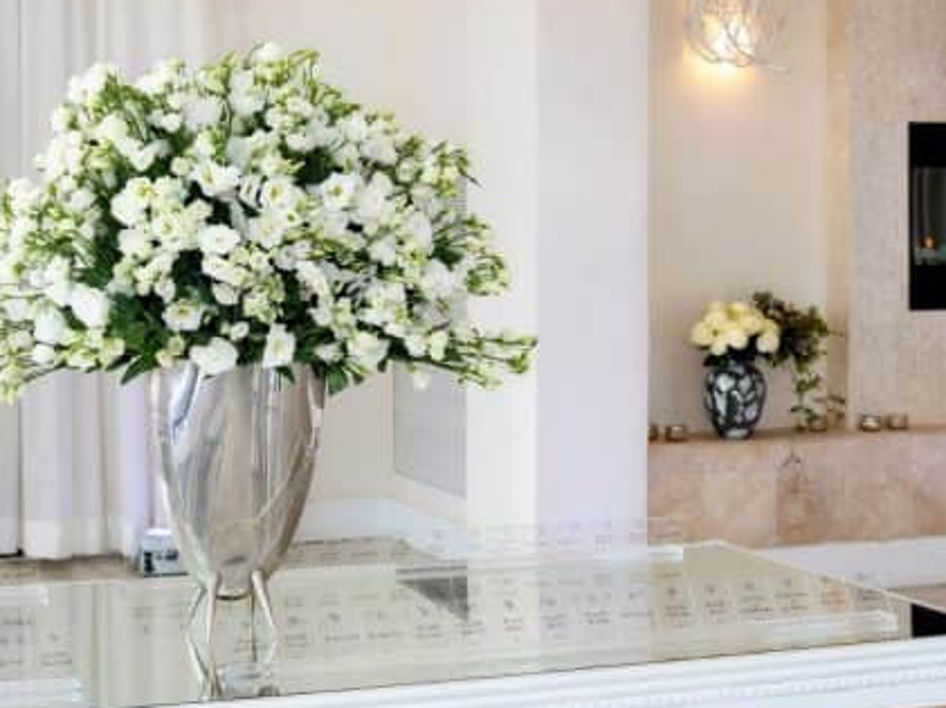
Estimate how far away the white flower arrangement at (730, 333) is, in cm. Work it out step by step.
Edges: (690, 330), (781, 333)
Actual span ~ 31.7 cm
Span in pixels = sqrt((781 - 690)**2 + (333 - 330)**2) = 91 px
Focal length ~ 1920 px
Distance = focal length * actual span / span in pixels = 1920 * 31.7 / 91 = 668.8 cm
